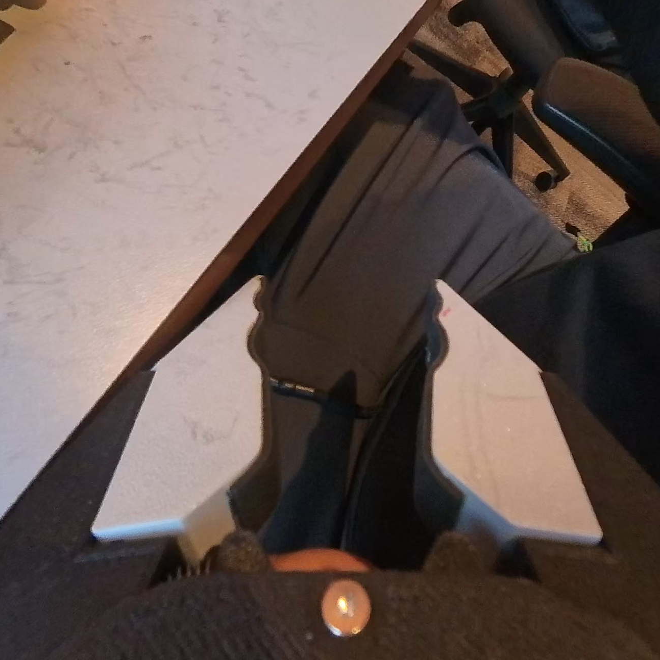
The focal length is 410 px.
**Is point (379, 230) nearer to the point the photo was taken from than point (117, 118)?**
No

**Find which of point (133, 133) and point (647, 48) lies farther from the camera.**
Point (647, 48)

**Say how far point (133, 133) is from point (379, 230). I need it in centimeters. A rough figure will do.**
About 15 cm

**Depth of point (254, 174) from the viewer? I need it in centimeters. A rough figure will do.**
About 12 cm

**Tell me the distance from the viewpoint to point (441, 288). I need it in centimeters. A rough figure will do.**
About 12 cm

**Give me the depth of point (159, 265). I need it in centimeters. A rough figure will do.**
About 10 cm

